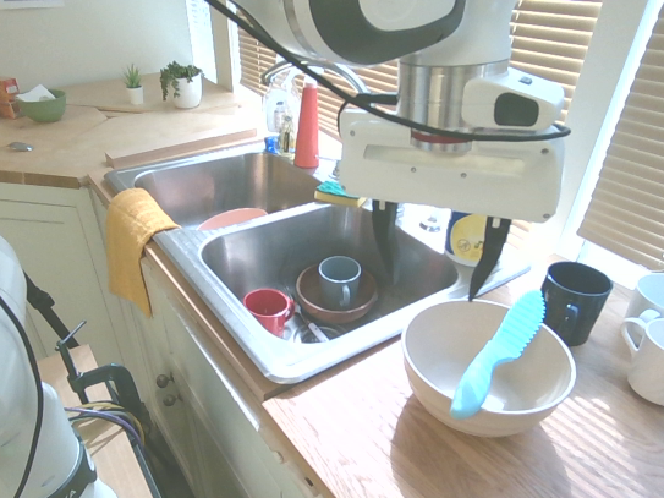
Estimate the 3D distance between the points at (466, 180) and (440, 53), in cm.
10.9
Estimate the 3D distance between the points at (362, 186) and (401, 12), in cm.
18.3
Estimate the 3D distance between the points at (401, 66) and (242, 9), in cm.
13.8
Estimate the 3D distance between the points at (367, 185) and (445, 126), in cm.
9.8
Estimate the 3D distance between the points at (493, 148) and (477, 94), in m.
0.05
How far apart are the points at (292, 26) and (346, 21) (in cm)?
5.7
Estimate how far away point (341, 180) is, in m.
0.48
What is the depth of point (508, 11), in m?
0.35
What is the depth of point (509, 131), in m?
0.37
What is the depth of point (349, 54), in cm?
31.9
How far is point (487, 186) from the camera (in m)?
0.41
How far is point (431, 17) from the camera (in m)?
0.31
